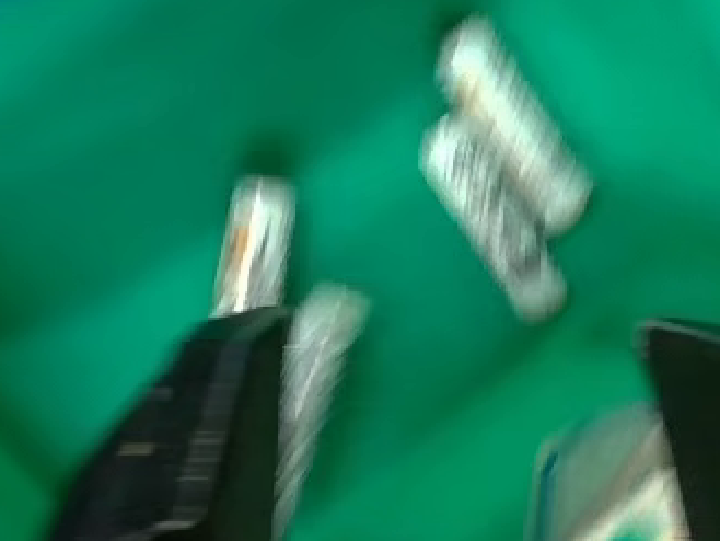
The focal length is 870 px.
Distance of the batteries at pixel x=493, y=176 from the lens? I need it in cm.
21.6 centimetres.

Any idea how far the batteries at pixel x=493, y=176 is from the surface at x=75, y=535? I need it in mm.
166 millimetres.

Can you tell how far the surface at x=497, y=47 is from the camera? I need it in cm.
21.0 centimetres.

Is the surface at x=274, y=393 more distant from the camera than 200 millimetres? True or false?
False.

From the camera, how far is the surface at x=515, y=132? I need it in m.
0.211 metres.

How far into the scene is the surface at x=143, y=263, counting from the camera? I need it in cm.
19.4 centimetres.

